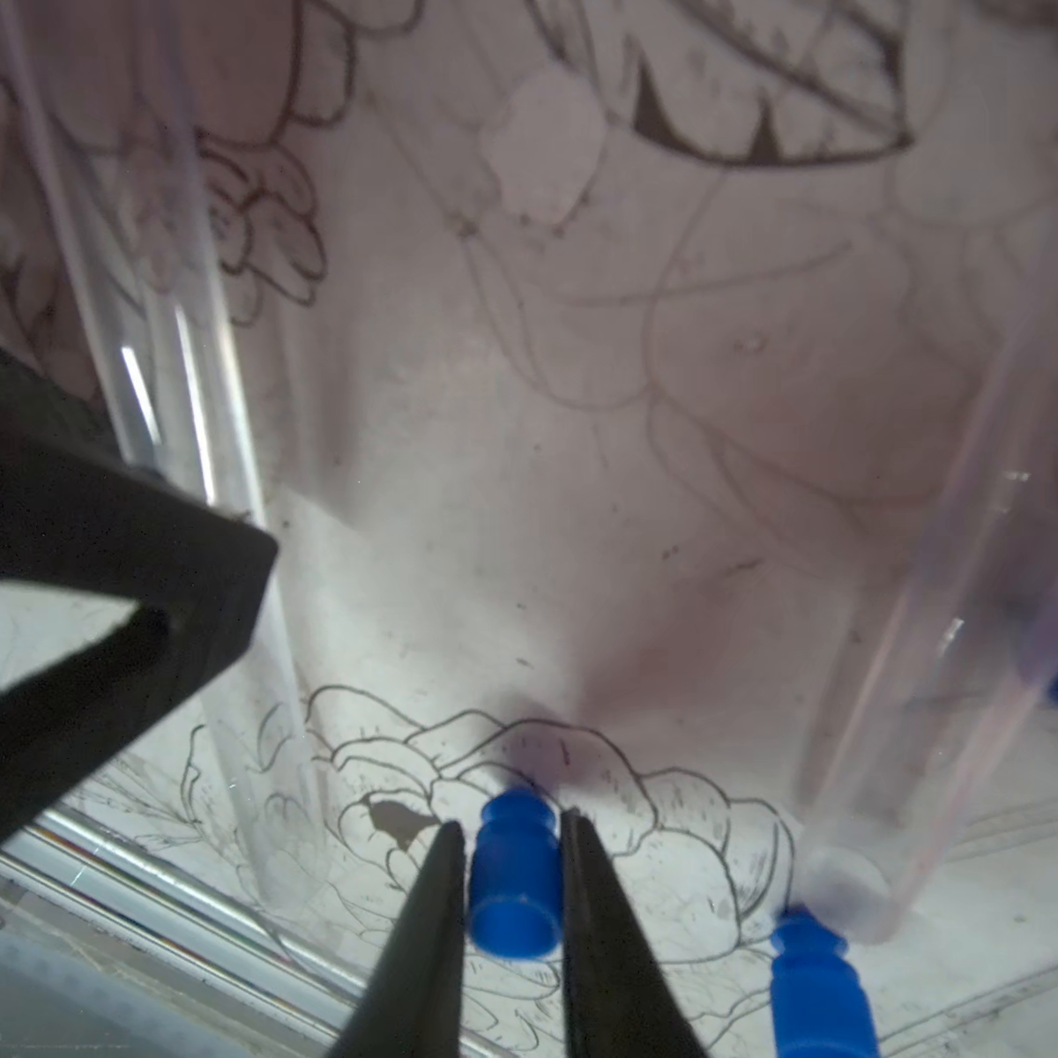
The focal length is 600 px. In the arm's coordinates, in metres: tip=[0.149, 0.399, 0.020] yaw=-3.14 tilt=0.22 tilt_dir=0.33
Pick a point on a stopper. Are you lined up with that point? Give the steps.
Stopper: pixel (511, 872)
Going straight down, the gripper lands at: (516, 857)
Offset right in the image ≈ 0.000 m
Offset up in the image ≈ 0.004 m
Image right, in the arm's axes = (cos(yaw), sin(yaw)) = (cos(-3.14), sin(-3.14)) = (-1.000, -0.002)
Image up, in the arm's axes = (-sin(yaw), cos(yaw)) = (0.002, -1.000)
Move = offset right * image right + offset up * image up = 0.000 * (-1.000, -0.002) + 0.004 * (0.002, -1.000) = (0.000, -0.004) m
Goal = tip + move = (0.149, 0.399) + (0.000, -0.004) = (0.149, 0.395) m
Distance to move = sqrt(0.000^2 + (-0.004)^2) = 0.004 m
Lined up (within 0.02 m)? 0.004 < 0.02, so yes
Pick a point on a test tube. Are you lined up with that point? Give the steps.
Test tube: pixel (157, 366)
Going straight down, the gripper lands at: (516, 857)
Offset right in the image ≈ -0.051 m
Offset up in the image ≈ 0.068 m
Image right, in the arm's axes = (cos(yaw), sin(yaw)) = (cos(-3.14), sin(-3.14)) = (-1.000, -0.002)
Image up, in the arm's axes = (-sin(yaw), cos(yaw)) = (0.002, -1.000)
Move = offset right * image right + offset up * image up = -0.051 * (-1.000, -0.002) + 0.068 * (0.002, -1.000) = (0.051, -0.068) m
Goal = tip + move = (0.149, 0.399) + (0.051, -0.068) = (0.200, 0.331) m
Distance to move = sqrt(0.051^2 + (-0.068)^2) = 0.085 m
Lined up (within 0.02 m)? 0.085 >= 0.02, so no
